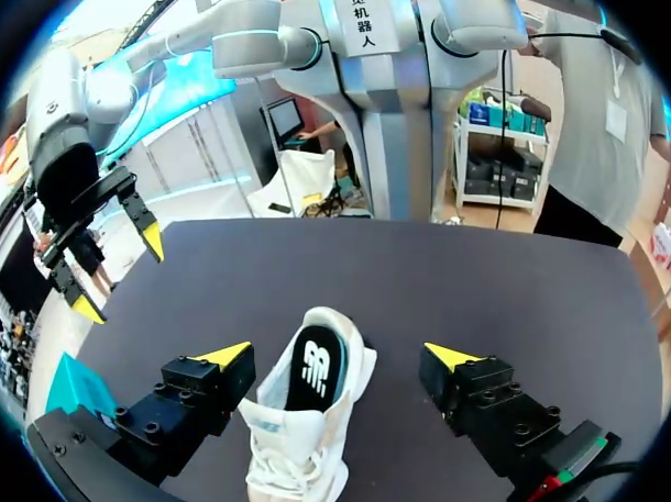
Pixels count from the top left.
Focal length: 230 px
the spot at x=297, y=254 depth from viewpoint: 497 millimetres
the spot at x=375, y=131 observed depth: 651 millimetres
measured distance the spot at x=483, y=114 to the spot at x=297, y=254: 1677 millimetres
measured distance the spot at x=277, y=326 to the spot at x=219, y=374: 314 millimetres
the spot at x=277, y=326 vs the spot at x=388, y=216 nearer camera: The spot at x=277, y=326
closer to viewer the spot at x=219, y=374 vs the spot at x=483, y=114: The spot at x=219, y=374
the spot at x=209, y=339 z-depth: 366 millimetres
